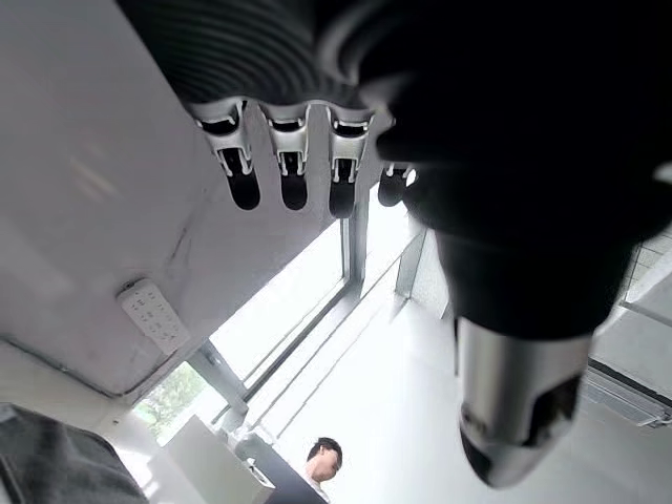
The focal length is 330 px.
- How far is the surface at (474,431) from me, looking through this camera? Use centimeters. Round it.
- about 7 cm
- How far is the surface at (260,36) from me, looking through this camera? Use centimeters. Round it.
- about 6 cm
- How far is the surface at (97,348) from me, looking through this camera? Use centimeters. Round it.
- about 66 cm
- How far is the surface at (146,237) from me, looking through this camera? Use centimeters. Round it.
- about 63 cm
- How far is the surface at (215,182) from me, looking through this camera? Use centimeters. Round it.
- about 69 cm
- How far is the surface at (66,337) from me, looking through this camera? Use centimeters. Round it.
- about 60 cm
